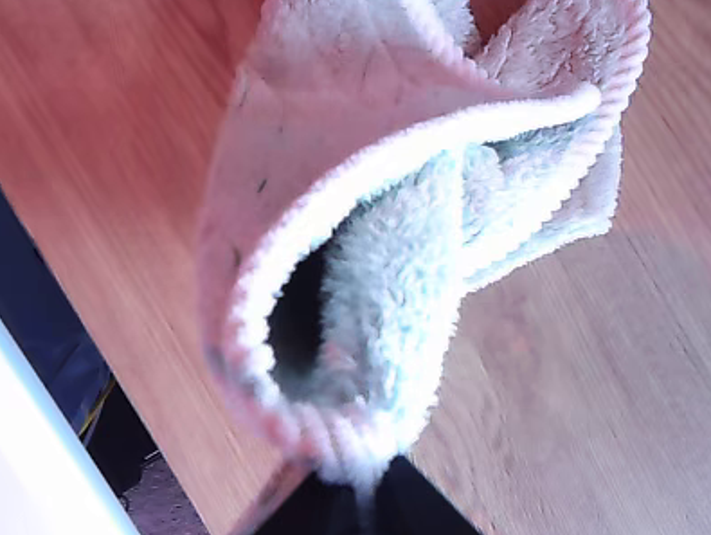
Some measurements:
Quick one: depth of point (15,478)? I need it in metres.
0.311 metres
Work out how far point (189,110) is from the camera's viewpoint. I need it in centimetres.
30.6 centimetres
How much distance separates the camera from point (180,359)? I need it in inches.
12.4 inches
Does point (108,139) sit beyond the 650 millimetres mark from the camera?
no
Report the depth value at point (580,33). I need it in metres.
0.287 metres
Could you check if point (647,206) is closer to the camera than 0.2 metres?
no
